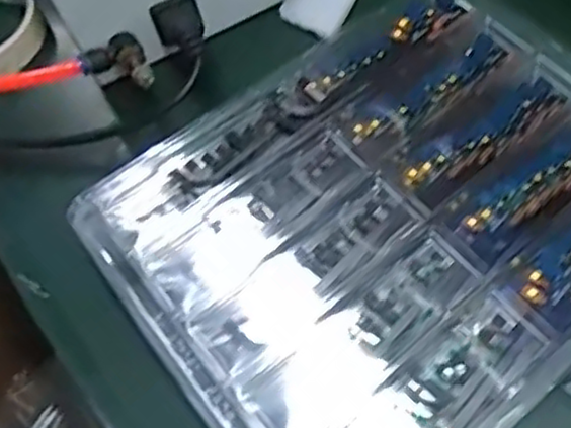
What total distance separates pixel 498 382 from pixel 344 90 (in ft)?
0.596

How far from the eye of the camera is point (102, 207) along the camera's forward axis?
1.274ft

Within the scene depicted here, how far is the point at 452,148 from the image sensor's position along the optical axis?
1.228 ft

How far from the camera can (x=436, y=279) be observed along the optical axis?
338mm

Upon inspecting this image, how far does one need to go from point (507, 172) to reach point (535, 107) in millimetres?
50

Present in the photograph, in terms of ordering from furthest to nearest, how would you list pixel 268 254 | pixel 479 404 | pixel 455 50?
pixel 455 50 → pixel 268 254 → pixel 479 404

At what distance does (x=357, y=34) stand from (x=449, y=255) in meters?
0.155

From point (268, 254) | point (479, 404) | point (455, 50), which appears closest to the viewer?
point (479, 404)

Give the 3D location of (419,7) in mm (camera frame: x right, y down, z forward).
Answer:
(82, -127, 421)

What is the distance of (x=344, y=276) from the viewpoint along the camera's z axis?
1.125 ft

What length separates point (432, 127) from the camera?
38.3 centimetres

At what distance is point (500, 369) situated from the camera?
0.313 m

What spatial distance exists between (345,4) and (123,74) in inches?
6.06

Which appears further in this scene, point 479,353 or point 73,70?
point 73,70

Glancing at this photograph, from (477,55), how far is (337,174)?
11.7 centimetres

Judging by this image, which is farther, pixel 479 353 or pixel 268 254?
pixel 268 254

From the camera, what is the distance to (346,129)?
1.272 feet

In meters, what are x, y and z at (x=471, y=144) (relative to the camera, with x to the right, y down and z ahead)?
(0.101, -0.038, 0.375)

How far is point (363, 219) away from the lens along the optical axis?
0.358m

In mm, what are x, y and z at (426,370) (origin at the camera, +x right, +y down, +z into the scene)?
(64, 70, 317)

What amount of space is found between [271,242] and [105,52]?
6.81 inches

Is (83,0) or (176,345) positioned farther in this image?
(83,0)

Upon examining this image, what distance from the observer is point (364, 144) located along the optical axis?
0.382 meters
